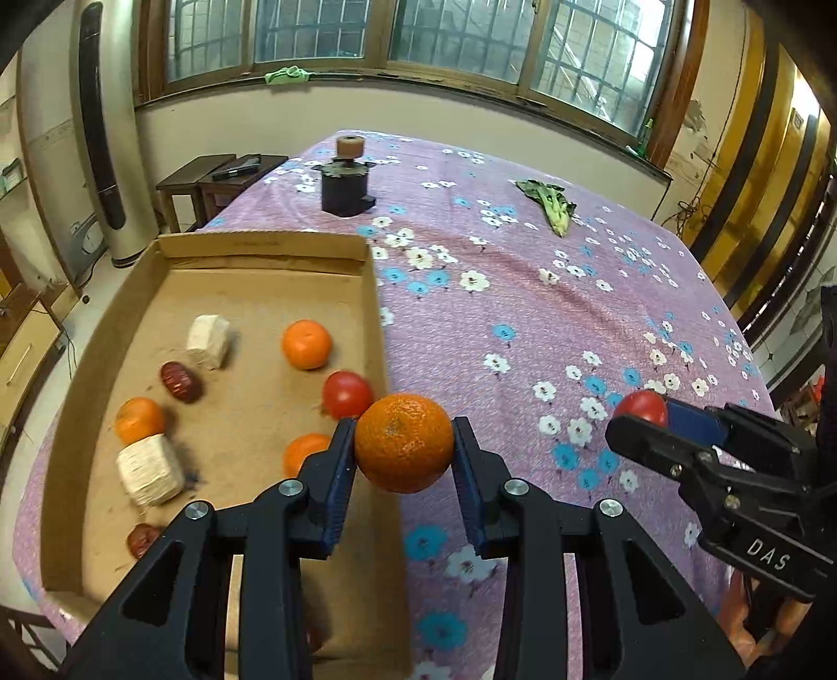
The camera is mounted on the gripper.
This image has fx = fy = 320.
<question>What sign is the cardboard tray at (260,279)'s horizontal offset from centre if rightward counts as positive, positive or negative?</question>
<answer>negative</answer>
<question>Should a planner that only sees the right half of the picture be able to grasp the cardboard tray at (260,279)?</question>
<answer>no</answer>
